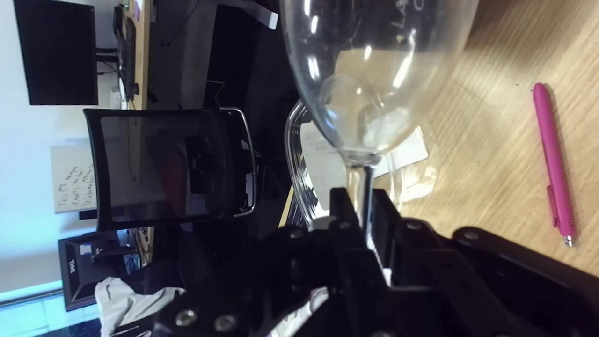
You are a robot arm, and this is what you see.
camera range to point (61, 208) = 235.1 cm
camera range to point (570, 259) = 31.5 cm
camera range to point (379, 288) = 8.7 cm
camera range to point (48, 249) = 324.0 cm
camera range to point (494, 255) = 10.9 cm
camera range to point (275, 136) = 261.1 cm
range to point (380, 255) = 14.4 cm
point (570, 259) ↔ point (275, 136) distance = 236.0 cm
